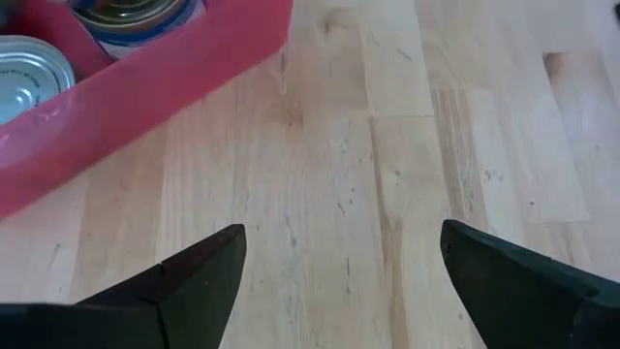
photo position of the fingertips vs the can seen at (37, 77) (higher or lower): lower
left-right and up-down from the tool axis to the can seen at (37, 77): 17.3 cm to the left, 4.9 cm up
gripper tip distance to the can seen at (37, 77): 20.4 cm
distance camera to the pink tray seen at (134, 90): 17.3 cm
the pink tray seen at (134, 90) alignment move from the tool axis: 10.9 cm to the left, 4.2 cm up
